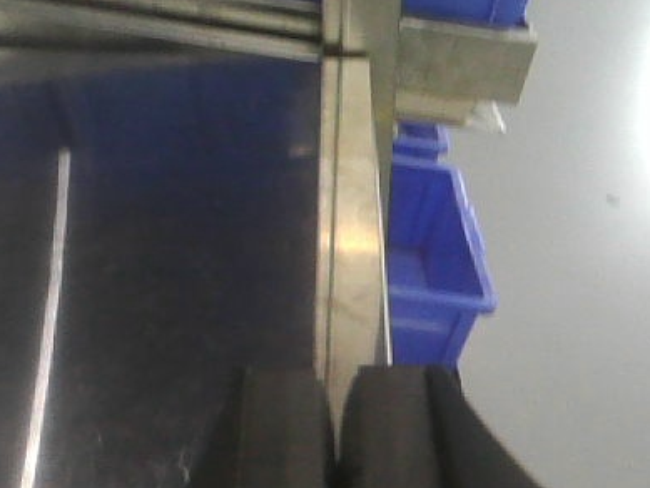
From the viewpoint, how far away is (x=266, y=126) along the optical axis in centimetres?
58.3

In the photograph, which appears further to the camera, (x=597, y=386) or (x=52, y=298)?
(x=597, y=386)

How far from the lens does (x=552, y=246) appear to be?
1930mm

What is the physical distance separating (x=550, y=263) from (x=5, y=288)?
1.59m

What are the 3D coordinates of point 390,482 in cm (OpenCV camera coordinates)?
(0.7, 2.7, 9.4)

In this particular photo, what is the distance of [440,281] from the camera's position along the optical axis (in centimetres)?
130.7

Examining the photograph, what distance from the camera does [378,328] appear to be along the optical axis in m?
0.41

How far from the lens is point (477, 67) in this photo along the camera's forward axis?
741 millimetres

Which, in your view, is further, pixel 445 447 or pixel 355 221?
pixel 355 221

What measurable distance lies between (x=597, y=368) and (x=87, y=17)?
4.047 feet

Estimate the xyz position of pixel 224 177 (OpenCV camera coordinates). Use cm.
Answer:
(-6.4, -4.2, 52.8)

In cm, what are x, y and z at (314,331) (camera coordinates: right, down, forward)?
(-0.5, 4.3, 41.1)

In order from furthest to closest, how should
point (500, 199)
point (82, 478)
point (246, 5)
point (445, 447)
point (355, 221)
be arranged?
1. point (500, 199)
2. point (246, 5)
3. point (355, 221)
4. point (82, 478)
5. point (445, 447)

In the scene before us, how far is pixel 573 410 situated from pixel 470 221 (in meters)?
0.46

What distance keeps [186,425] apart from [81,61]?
0.41 m

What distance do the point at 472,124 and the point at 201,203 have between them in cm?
38.3

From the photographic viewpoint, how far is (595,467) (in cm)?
141.0

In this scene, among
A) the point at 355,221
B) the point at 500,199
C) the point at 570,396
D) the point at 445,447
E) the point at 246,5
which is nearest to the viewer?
the point at 445,447

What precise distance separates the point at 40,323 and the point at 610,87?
8.308 feet

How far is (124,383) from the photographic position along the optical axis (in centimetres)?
38.0

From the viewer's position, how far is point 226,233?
47.8cm

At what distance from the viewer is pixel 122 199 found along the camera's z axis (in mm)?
503

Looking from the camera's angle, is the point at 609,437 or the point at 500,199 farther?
the point at 500,199
